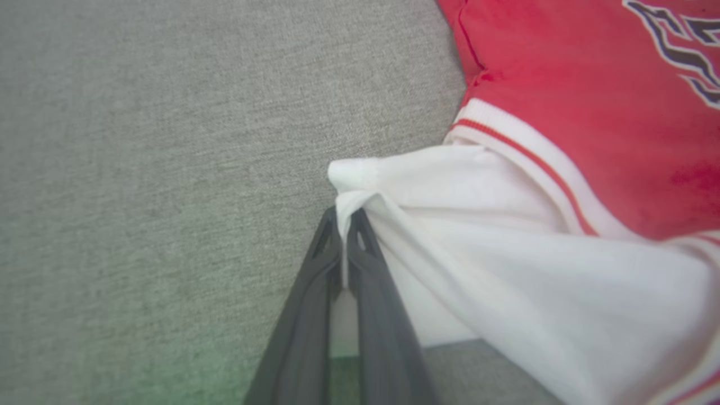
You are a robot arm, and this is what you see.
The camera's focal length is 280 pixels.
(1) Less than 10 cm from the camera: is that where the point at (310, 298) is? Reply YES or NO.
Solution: YES
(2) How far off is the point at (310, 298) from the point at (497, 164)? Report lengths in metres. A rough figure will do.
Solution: They're about 0.07 m apart.
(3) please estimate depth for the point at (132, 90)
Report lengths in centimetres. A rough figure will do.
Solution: About 12 cm.
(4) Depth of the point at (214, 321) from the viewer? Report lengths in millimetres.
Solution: The point at (214, 321) sits about 86 mm away.
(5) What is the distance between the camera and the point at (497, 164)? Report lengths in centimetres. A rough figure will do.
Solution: Around 9 cm.
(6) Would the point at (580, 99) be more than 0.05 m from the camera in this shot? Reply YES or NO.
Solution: YES
